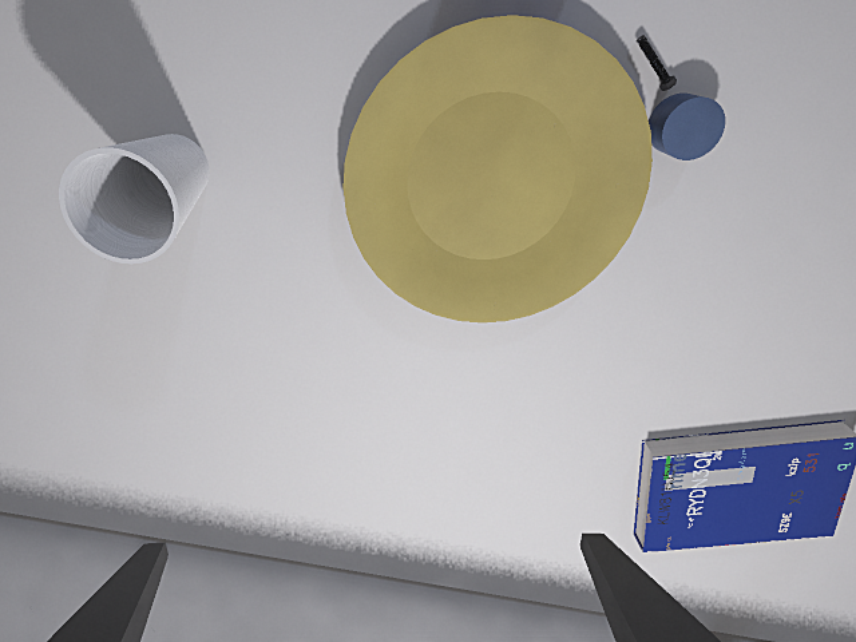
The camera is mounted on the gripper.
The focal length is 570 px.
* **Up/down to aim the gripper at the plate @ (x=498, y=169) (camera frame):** Up.
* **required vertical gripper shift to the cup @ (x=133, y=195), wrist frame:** Up 0.5 centimetres.
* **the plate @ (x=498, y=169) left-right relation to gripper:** Right.
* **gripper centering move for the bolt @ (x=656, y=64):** Right 19.0 centimetres and up 8.5 centimetres.
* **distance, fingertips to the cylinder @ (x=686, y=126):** 36.8 centimetres.
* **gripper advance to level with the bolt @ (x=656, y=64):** 31.5 centimetres.
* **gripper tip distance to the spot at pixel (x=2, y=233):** 43.8 centimetres.
